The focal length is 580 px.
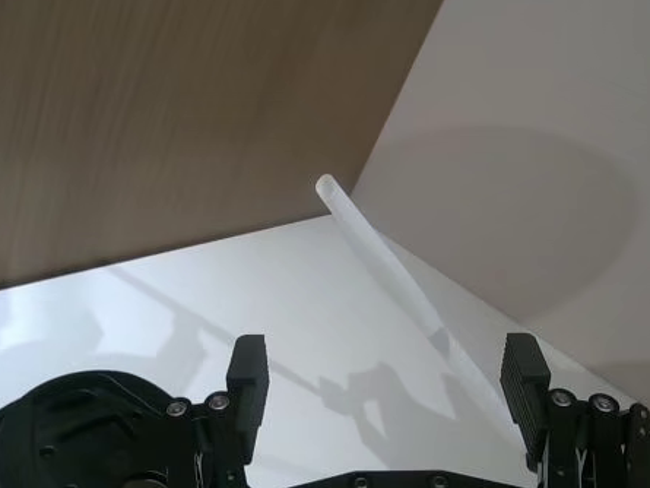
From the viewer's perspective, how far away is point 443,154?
0.748 metres

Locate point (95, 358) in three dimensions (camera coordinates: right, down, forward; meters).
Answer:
(-0.152, 0.076, 0.392)

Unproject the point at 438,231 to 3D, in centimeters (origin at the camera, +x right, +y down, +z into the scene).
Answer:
(15.5, -1.7, 77.2)

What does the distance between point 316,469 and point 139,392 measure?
189 millimetres

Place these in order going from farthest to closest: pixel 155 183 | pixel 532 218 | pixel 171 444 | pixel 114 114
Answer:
pixel 532 218 → pixel 155 183 → pixel 114 114 → pixel 171 444

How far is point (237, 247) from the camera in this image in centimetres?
60.8

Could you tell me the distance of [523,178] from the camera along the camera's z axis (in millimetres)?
700

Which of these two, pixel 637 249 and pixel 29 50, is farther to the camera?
pixel 637 249

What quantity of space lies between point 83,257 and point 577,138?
21.34 inches

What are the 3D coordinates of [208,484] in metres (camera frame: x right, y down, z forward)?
(-0.029, 0.060, 0.147)

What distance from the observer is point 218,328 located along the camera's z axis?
1.562 feet

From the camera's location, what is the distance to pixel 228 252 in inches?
23.38

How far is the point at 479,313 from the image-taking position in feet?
2.352

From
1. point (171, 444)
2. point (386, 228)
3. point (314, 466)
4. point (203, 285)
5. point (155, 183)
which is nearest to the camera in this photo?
point (171, 444)

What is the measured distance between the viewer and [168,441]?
153 millimetres

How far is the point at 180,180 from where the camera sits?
512 mm

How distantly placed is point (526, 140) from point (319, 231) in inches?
11.06

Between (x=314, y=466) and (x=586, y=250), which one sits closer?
(x=314, y=466)

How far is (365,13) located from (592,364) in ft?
1.642

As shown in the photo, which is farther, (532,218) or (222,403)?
(532,218)

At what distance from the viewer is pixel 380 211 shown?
2.668 ft

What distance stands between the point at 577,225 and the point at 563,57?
200mm

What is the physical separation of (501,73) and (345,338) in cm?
38.5
